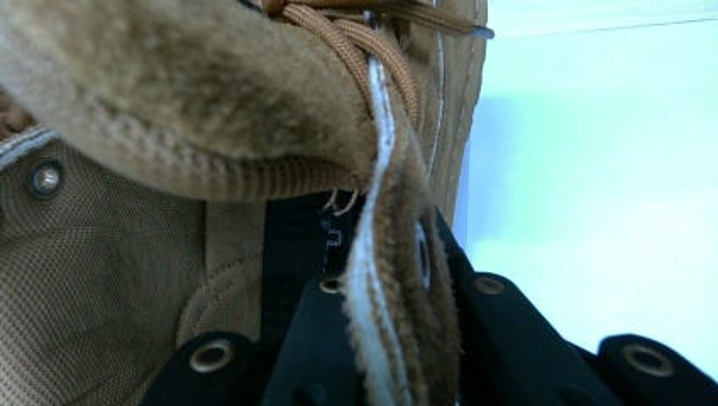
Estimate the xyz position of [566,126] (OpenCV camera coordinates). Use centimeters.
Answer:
(19.2, -7.2, 33.7)

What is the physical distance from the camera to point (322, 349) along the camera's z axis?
0.198ft

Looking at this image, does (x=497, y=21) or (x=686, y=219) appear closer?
(x=686, y=219)

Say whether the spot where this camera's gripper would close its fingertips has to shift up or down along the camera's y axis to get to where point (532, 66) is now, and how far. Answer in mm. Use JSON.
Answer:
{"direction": "up", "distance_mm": 138}

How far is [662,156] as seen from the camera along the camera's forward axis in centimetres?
31.7

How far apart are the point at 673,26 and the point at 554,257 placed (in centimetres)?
22.6

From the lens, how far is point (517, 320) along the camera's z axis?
6.5 cm

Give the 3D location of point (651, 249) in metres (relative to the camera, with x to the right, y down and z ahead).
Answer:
(0.256, 0.040, 0.318)

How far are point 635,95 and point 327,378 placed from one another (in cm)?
38.7

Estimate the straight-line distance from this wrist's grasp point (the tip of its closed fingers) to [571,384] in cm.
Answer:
6.7

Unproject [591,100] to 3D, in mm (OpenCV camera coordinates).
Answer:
(213, -94, 332)

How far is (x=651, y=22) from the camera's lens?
1.066ft

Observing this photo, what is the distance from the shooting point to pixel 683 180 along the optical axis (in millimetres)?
312

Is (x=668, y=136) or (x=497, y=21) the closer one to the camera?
(x=668, y=136)

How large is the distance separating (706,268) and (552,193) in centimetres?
13.4

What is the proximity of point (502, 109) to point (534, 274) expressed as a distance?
0.160 metres

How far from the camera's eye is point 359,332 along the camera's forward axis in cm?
6.4

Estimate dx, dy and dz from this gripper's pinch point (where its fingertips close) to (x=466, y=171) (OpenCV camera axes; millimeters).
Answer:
(97, -40, 246)

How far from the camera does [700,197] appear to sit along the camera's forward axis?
309 mm

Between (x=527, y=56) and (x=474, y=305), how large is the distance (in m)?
0.348

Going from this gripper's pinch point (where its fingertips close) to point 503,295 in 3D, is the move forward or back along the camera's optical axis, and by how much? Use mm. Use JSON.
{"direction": "back", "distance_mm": 39}

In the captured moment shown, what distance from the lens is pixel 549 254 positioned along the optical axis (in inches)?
13.35

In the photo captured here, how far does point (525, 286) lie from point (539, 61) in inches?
8.36

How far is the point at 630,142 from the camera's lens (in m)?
0.323
